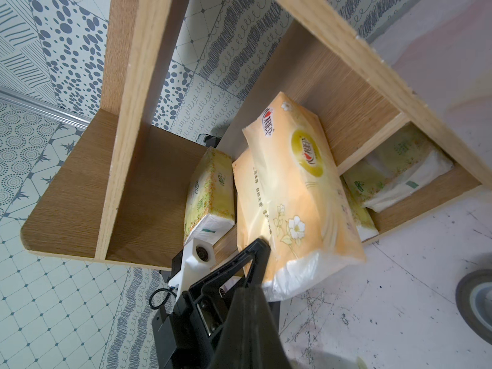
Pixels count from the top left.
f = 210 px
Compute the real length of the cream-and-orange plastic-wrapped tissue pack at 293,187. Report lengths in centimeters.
14.7
